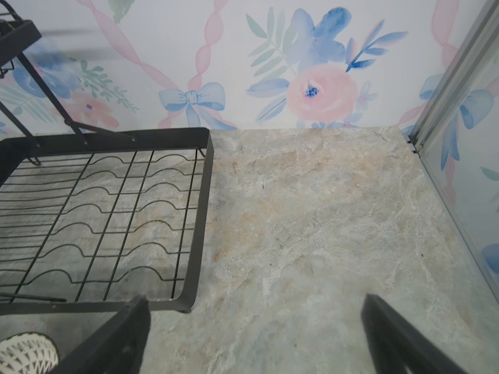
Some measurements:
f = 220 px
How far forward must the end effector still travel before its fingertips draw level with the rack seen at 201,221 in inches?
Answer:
8.3 in
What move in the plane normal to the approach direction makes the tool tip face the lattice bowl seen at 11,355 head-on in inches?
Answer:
10.8 in left, then 7.6 in down
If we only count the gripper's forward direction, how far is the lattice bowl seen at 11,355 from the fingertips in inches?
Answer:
3.2 in
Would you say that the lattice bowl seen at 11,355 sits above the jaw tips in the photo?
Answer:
no
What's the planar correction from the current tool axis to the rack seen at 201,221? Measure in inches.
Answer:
3.1 in left, then 4.6 in down
